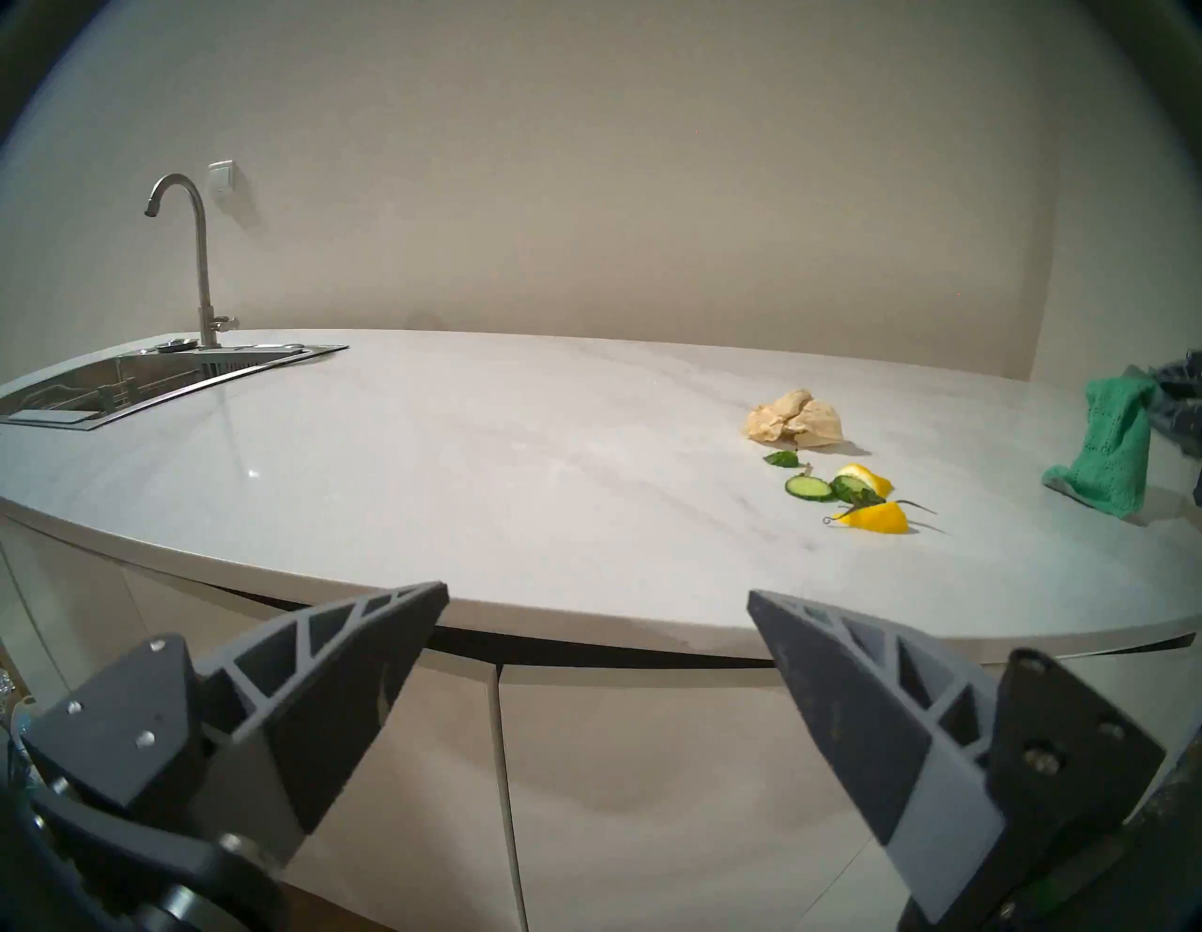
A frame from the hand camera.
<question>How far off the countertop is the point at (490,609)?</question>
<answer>0 cm.</answer>
